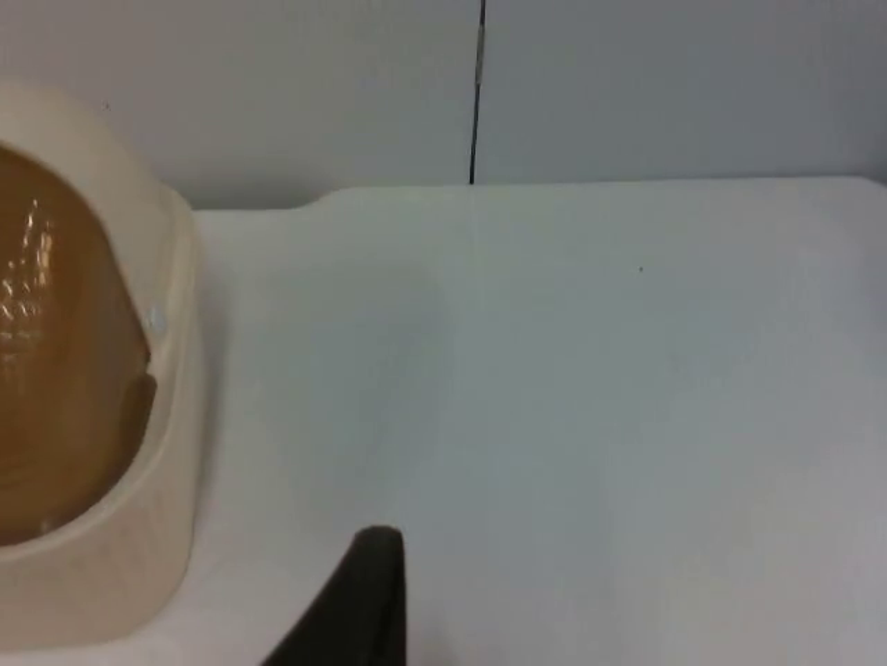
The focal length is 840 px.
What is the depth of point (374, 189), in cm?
72.0
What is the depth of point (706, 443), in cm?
55.5
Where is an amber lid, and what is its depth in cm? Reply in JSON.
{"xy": [75, 380], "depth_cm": 36.2}
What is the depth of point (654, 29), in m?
0.630
